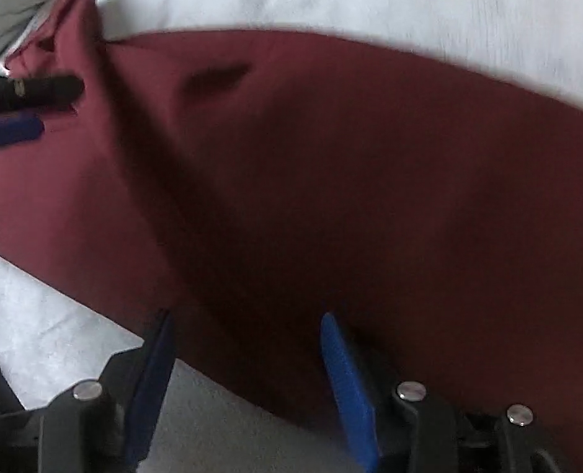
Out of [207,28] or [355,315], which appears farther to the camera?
[207,28]

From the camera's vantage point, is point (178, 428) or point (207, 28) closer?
point (178, 428)

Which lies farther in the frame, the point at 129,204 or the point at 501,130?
the point at 129,204

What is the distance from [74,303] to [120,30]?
0.992ft

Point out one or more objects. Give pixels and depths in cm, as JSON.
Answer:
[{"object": "pants", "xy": [370, 180], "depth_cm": 15.6}]

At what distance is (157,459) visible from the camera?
164mm

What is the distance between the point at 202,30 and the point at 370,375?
0.900 ft

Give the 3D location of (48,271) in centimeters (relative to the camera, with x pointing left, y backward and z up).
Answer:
(17.3, -23.2, -2.6)

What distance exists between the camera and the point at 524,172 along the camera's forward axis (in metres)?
0.130

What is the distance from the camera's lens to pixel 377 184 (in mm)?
154

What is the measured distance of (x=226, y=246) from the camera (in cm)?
17.5

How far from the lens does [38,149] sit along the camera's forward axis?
0.959 ft

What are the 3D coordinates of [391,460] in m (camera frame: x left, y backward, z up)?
(-0.022, -0.067, -0.046)

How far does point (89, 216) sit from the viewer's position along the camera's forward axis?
0.222m

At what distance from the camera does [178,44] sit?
0.261 m

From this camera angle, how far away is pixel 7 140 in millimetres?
231

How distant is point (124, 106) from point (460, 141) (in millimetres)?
214

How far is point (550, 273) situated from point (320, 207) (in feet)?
0.321
